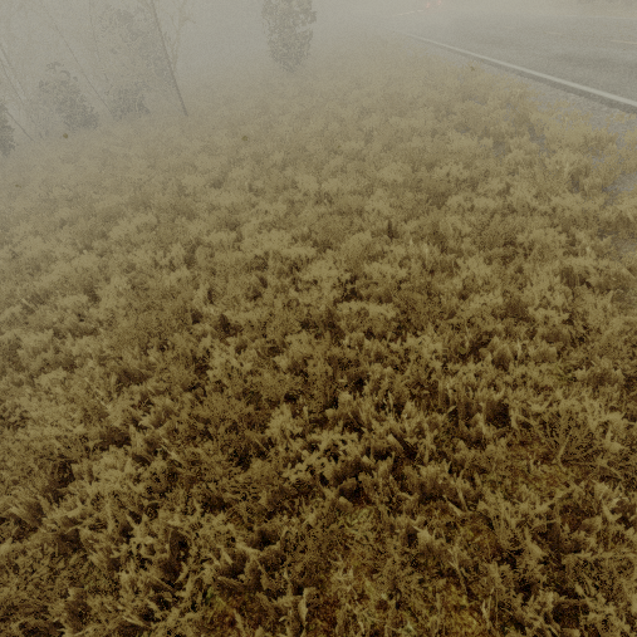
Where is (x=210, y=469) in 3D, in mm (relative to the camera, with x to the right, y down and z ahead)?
(-1045, 1448, 4010)

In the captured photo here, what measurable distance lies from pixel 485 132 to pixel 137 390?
9.98m

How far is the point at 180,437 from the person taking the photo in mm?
4699

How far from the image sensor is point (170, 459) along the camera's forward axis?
4.51m

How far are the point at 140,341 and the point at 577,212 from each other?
21.4ft

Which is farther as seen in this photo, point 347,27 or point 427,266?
point 347,27

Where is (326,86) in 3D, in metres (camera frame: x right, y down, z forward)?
(0.34, -10.40, 17.30)

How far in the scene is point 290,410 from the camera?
4.61 m

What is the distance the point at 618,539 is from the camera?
316 cm

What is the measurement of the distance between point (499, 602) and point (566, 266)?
4011 mm

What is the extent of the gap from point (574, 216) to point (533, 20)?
23.9 m

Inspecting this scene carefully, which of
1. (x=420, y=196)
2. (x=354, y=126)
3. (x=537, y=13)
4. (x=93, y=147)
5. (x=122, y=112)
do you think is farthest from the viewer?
(x=537, y=13)

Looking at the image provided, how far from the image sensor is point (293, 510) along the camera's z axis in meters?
3.82

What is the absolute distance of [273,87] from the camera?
20.7 metres

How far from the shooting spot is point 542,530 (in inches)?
128

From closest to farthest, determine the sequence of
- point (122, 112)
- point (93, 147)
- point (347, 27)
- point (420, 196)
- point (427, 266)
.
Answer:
1. point (427, 266)
2. point (420, 196)
3. point (93, 147)
4. point (122, 112)
5. point (347, 27)

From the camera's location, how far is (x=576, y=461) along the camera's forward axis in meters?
3.65

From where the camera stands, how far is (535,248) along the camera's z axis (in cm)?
532

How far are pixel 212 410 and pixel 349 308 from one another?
2.45 metres

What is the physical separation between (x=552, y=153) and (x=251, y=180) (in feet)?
22.0

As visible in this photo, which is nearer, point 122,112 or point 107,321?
point 107,321

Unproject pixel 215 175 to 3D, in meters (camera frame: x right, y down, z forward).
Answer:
(-2.83, -3.96, 10.85)

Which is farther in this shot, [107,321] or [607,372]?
[107,321]
